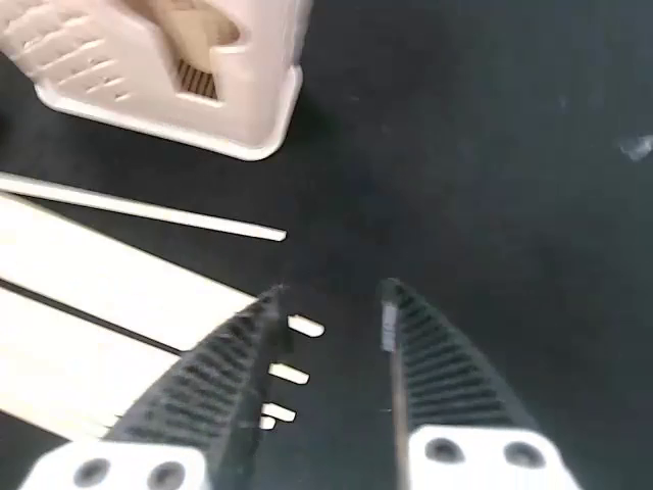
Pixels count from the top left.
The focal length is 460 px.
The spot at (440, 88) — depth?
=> 30.1 cm or so.
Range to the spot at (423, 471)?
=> Estimated at 7.4 cm.
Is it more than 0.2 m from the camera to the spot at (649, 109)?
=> yes
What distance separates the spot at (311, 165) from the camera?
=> It's about 28.0 cm away.
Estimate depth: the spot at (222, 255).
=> I'd say 26.4 cm.
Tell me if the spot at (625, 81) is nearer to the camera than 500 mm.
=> yes
